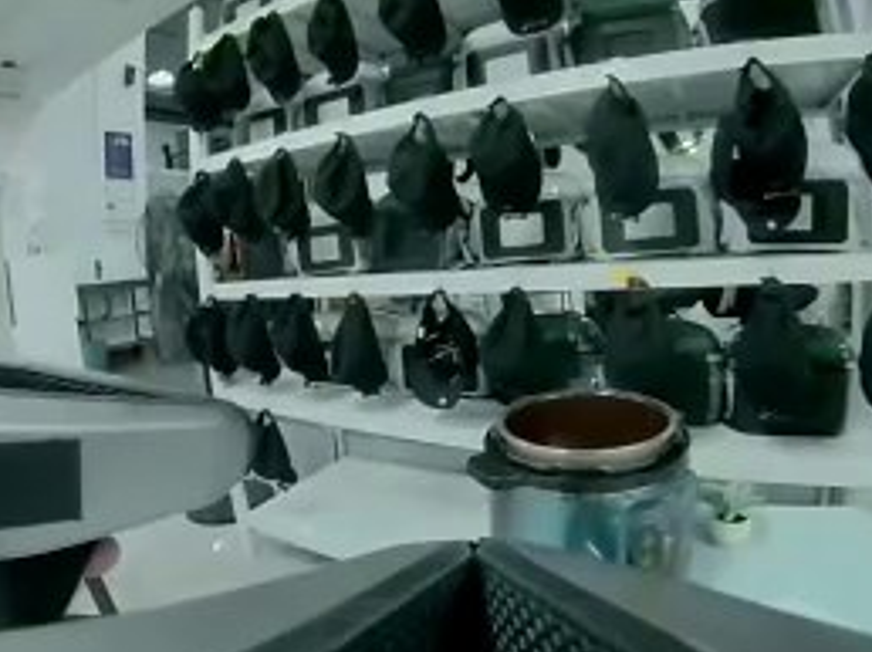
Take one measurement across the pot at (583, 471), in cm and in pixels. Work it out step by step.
Real span ≈ 23.9 cm
Edges: (485, 447), (693, 494)
Span in the image = √((693 - 485)² + (494 - 447)²) = 213 px
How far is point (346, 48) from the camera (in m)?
1.218
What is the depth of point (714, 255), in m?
1.121
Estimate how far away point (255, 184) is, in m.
1.372
